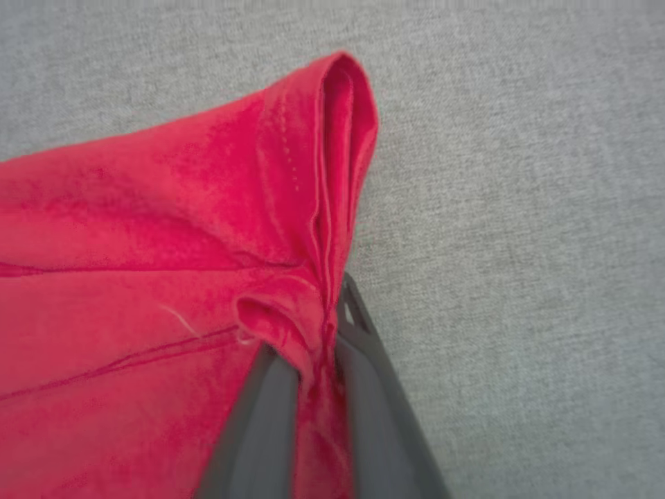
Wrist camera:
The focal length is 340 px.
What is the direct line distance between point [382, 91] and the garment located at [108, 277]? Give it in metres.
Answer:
Roughly 0.110 m in a straight line.
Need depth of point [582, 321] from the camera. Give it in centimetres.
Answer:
Close to 11.3 cm.
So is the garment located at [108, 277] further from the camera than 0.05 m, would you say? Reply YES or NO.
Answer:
YES
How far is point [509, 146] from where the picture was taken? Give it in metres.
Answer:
Estimated at 0.118 m.
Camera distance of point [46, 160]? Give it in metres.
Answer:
Estimated at 0.101 m.
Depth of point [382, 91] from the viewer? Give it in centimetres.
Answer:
11.9 cm.
